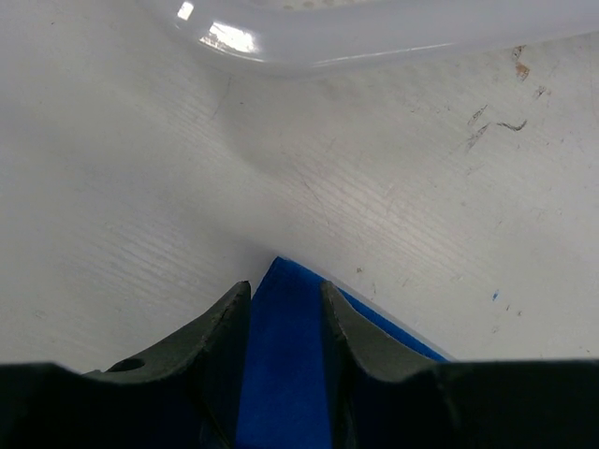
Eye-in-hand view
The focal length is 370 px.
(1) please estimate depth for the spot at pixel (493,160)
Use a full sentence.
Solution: The scene depth at the spot at pixel (493,160) is 18.8 centimetres.
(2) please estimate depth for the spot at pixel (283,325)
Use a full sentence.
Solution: The scene depth at the spot at pixel (283,325) is 18.4 centimetres.
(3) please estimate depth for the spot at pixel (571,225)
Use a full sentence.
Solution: The scene depth at the spot at pixel (571,225) is 19.7 centimetres.
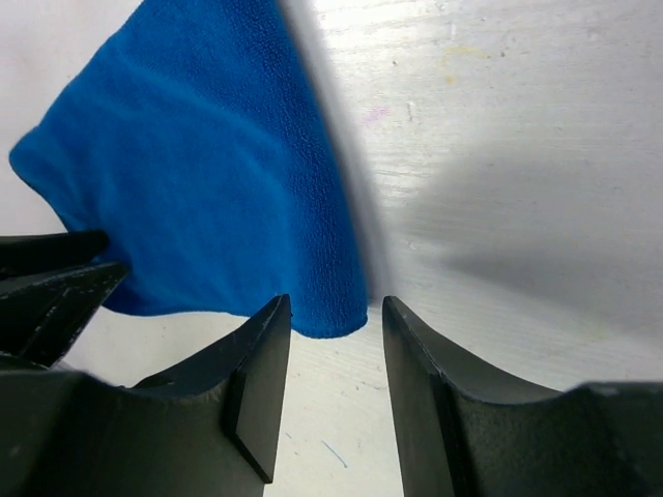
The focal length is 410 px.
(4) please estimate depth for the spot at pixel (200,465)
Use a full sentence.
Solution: The scene depth at the spot at pixel (200,465) is 6.1 centimetres.
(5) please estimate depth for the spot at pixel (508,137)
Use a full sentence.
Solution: The scene depth at the spot at pixel (508,137) is 12.7 centimetres.
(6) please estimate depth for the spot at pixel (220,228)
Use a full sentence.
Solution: The scene depth at the spot at pixel (220,228) is 22.2 centimetres.
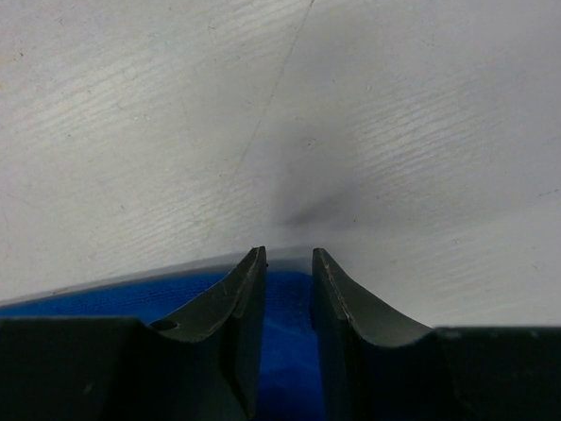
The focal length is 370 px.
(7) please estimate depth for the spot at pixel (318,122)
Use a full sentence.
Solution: The scene depth at the spot at pixel (318,122) is 14.3 centimetres.
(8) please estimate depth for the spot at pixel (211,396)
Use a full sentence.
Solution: The scene depth at the spot at pixel (211,396) is 6.2 centimetres.
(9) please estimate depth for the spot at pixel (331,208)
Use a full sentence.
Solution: The scene depth at the spot at pixel (331,208) is 15.8 centimetres.
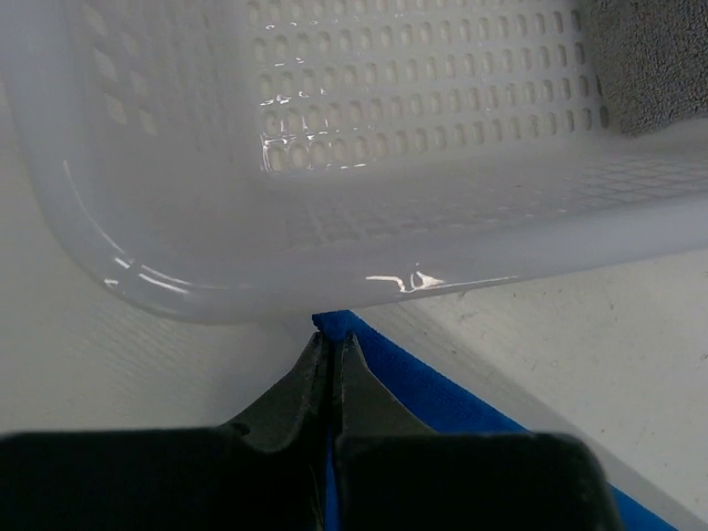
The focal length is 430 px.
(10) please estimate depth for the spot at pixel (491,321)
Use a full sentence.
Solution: The scene depth at the spot at pixel (491,321) is 21.6 centimetres.
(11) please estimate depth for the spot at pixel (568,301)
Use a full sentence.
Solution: The scene depth at the spot at pixel (568,301) is 22.1 centimetres.
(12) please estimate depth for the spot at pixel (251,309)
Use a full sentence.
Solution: The scene depth at the spot at pixel (251,309) is 9.7 centimetres.
